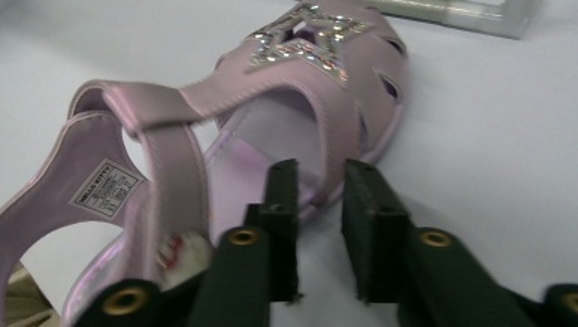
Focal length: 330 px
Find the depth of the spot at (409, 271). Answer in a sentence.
The spot at (409, 271) sits 6.5 centimeters from the camera.
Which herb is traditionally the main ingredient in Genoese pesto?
Basil
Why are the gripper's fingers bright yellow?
They aren't bright yellow; the gripper's fingers are black or very dark.
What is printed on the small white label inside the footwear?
The label has small dark printed text, too blurry to read clearly.
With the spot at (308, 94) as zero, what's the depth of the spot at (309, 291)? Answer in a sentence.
From the viewpoint, the spot at (309, 291) is farther than the spot at (308, 94) by approximately 2.5 centimeters.
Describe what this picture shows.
A pale pink-purple sandal with a sparkly star decoration rests on a white surface, with dark gripper fingers in the foreground.
